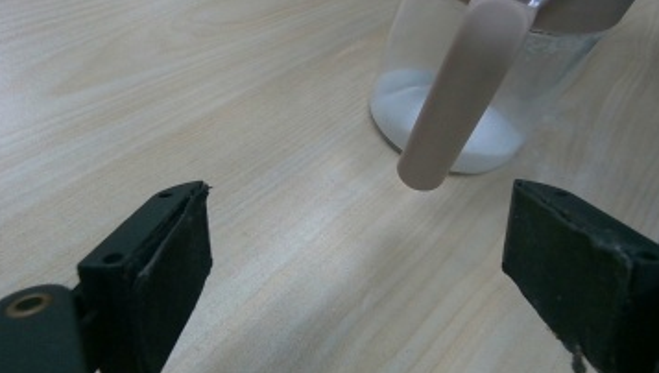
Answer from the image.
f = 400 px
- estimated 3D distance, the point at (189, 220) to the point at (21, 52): 175 millimeters
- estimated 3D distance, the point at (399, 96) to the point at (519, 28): 73 millimeters
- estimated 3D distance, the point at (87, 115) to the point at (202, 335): 113 millimeters
